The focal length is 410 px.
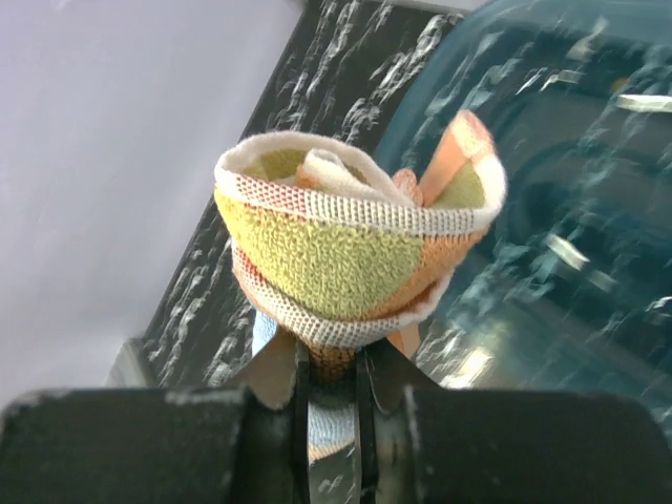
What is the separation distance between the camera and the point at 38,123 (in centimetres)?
55.9

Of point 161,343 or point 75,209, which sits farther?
point 161,343

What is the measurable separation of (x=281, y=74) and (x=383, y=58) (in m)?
0.21

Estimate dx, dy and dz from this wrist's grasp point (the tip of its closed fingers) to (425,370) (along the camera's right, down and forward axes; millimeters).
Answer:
(84, 90, 245)

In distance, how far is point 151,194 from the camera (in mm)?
699

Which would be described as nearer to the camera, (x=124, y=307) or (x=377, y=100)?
(x=377, y=100)

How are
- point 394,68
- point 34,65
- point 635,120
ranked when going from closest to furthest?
point 635,120 < point 394,68 < point 34,65

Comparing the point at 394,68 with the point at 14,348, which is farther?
the point at 14,348

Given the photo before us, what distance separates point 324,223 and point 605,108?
1.144ft

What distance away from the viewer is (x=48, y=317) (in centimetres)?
71.4

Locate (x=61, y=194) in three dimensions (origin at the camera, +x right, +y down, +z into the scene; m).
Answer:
(-0.426, -0.094, 0.622)

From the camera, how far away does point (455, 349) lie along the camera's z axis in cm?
37.9

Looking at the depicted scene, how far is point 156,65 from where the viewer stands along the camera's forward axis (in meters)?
0.60

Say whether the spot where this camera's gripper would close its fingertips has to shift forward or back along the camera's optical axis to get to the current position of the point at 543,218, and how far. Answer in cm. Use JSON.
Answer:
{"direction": "forward", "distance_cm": 19.9}

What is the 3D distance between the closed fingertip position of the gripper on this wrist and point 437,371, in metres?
0.27

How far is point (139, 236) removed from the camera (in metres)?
0.73

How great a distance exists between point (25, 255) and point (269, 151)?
0.71 meters

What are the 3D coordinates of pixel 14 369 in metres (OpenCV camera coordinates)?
(-0.585, 0.202, 0.730)

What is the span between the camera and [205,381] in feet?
2.07

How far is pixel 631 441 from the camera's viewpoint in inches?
1.22

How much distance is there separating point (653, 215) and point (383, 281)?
0.996 ft

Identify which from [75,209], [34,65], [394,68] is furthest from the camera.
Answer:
[75,209]

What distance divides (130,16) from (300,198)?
0.63 meters

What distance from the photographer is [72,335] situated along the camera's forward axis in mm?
758

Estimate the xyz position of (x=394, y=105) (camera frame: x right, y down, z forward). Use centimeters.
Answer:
(6.3, -17.7, 48.1)

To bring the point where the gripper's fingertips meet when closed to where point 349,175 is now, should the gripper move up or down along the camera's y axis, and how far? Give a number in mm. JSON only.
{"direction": "up", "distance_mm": 39}

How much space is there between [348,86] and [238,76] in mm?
238
